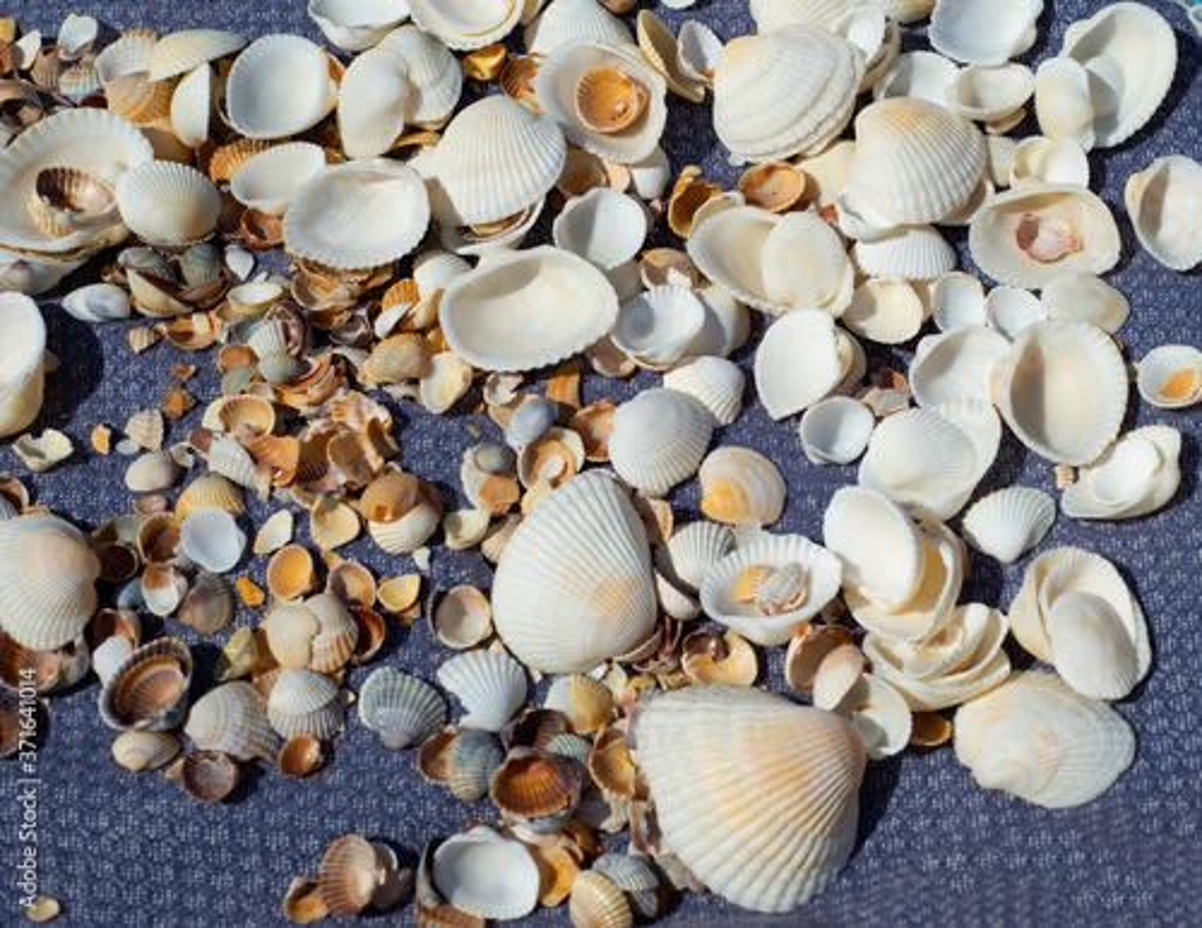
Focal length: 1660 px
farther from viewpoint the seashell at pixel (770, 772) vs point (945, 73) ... point (945, 73)
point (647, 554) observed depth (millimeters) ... 370
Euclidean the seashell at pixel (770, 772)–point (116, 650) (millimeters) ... 148
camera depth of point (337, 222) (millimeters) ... 390
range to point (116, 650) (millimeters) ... 371
